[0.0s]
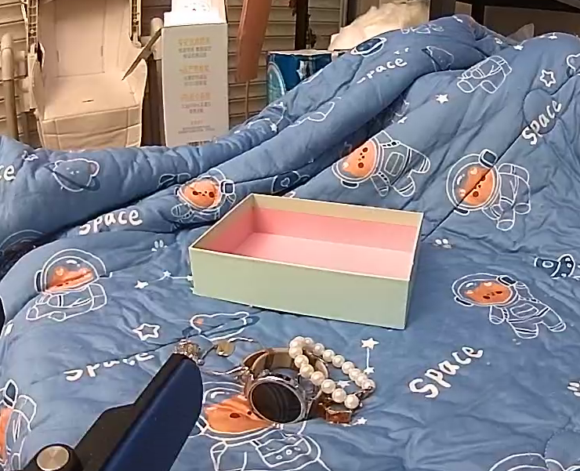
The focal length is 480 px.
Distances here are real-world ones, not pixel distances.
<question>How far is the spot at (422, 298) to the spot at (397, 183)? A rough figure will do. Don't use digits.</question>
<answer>Eighteen centimetres.</answer>
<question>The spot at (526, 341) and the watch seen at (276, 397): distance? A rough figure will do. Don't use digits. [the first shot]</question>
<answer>Twenty-one centimetres.</answer>
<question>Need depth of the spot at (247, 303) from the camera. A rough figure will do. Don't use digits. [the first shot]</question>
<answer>Forty-four centimetres.</answer>
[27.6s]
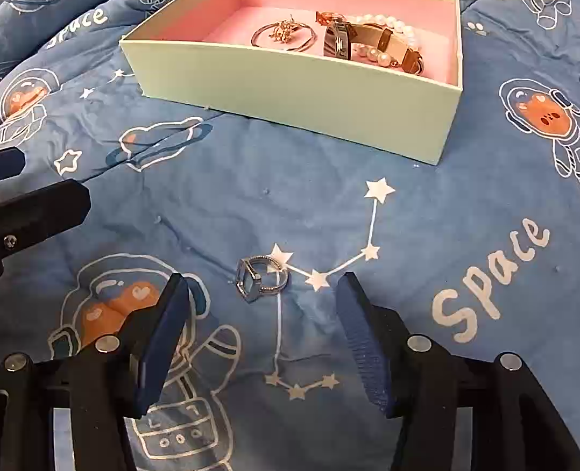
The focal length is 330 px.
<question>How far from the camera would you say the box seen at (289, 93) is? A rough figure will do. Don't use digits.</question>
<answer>Sixteen centimetres.</answer>
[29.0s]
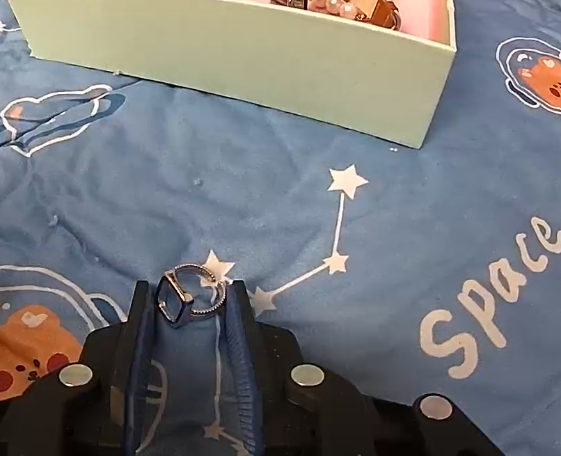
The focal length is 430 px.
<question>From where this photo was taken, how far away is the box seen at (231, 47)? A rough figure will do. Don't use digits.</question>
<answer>Fifteen centimetres.</answer>
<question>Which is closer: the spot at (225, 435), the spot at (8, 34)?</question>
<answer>The spot at (225, 435).</answer>
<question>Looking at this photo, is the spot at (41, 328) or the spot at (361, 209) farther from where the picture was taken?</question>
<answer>The spot at (361, 209).</answer>
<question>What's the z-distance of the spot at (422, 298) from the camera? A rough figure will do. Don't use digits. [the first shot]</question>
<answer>Forty-four centimetres.</answer>
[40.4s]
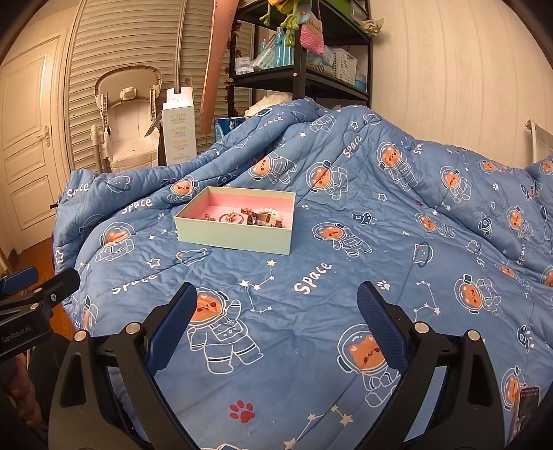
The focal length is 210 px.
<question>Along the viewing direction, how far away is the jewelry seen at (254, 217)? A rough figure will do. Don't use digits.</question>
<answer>Thirty-seven centimetres.</answer>
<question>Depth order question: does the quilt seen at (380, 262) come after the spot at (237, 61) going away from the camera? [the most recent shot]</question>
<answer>No.</answer>
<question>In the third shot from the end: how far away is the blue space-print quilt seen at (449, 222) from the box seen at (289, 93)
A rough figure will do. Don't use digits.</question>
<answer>Ten centimetres.</answer>
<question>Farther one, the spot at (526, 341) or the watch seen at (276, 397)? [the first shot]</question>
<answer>The spot at (526, 341).</answer>
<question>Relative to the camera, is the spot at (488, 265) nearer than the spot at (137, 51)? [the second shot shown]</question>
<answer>Yes.</answer>
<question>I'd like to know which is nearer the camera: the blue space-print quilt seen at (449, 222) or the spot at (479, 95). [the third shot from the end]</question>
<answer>The blue space-print quilt seen at (449, 222).</answer>
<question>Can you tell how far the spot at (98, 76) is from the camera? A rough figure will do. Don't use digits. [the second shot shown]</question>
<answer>Twenty-one centimetres.</answer>
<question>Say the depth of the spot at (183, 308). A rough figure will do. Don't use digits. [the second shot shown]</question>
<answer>Eleven centimetres.</answer>
